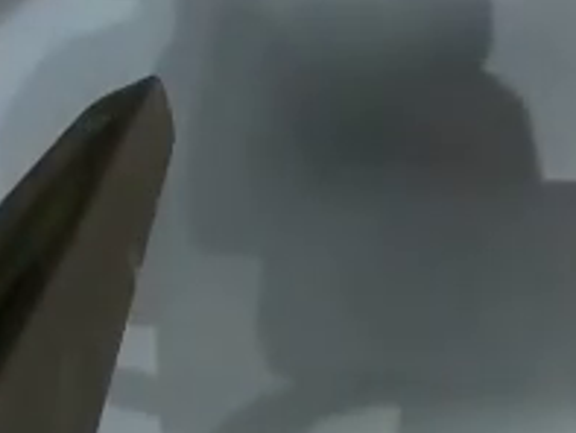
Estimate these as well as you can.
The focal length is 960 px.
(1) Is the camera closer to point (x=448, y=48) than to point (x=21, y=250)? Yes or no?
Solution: No.
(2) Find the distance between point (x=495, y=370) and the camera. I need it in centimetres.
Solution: 15.4 centimeters.
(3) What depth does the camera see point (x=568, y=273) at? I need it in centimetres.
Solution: 15.1 centimeters.
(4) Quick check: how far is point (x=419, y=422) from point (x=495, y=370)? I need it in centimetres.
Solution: 1.5 centimeters.
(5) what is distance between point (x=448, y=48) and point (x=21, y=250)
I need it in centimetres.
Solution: 8.2 centimeters.
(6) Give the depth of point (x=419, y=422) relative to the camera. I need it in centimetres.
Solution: 15.7 centimeters.
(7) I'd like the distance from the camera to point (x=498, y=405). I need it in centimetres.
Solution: 15.4 centimeters.
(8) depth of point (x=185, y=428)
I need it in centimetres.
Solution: 16.7 centimeters.
